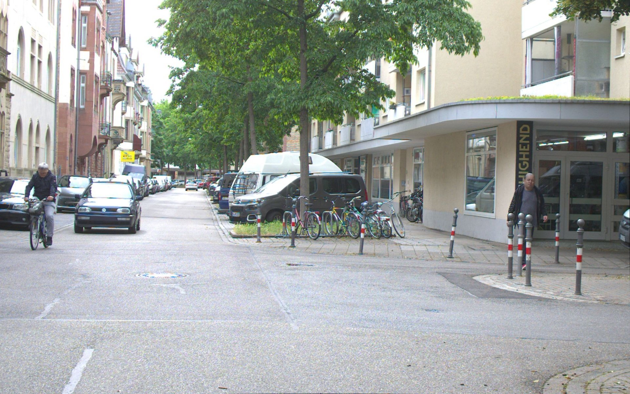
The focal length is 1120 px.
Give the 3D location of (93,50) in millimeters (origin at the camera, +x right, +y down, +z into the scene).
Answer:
(-13251, -8545, 67805)

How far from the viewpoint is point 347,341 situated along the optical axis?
10.3 metres

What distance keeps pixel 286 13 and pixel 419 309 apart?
19712mm

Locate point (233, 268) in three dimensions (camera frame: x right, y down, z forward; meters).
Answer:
(-1.24, 1.17, 17.61)

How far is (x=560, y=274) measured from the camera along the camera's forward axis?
1943 cm

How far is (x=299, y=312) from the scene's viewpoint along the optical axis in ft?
40.0

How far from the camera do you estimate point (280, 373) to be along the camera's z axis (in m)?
8.42

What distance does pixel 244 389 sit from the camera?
309 inches

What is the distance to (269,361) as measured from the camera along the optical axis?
906cm

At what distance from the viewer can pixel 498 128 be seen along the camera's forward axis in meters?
29.3

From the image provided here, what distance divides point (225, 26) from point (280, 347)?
75.5 ft

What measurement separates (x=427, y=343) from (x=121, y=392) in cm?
368

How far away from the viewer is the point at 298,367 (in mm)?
8705

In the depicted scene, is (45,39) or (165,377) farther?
(45,39)

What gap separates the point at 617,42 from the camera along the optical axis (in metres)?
32.6

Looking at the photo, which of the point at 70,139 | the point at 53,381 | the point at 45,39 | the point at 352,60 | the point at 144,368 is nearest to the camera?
the point at 53,381

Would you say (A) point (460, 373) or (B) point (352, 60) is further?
(B) point (352, 60)

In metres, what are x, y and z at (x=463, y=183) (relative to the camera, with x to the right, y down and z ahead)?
(4.43, -0.28, 33.20)

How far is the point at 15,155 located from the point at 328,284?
3030cm

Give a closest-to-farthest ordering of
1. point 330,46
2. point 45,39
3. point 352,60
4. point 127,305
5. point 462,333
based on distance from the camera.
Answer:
point 462,333
point 127,305
point 352,60
point 330,46
point 45,39

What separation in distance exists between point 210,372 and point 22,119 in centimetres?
3835

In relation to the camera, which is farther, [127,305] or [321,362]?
[127,305]

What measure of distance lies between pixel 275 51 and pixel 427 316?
2056 centimetres
